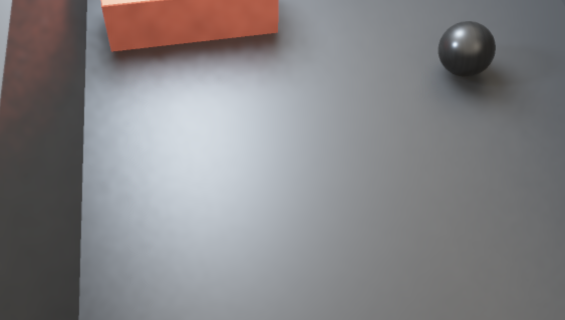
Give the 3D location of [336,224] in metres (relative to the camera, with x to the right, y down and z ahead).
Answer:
(0.034, 0.041, 0.467)

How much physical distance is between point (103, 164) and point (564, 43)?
1.169 ft

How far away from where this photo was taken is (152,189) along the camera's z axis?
48.0cm

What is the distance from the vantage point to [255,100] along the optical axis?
0.530m

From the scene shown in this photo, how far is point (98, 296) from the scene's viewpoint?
0.431 m

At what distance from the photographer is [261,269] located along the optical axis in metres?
0.445

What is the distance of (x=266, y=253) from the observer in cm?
45.2

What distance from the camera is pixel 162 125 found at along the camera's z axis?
0.514 meters

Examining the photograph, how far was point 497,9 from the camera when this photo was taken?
0.595 metres

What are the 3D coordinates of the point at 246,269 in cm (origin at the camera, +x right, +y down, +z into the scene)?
(-2.2, 6.6, 44.5)

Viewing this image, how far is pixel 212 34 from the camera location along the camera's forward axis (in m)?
0.562

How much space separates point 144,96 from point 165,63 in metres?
0.036

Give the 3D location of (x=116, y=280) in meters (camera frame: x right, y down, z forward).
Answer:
(-0.100, 0.073, 0.438)

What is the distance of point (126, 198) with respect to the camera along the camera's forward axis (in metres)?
0.475
